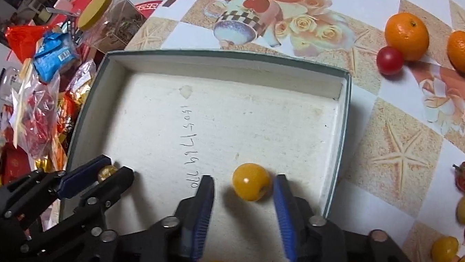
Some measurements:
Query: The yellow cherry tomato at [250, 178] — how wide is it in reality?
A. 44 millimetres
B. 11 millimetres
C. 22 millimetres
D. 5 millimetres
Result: C
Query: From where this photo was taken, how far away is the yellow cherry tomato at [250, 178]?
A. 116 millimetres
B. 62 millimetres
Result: A
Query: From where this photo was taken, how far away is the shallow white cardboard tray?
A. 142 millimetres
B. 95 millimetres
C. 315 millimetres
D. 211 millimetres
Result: A
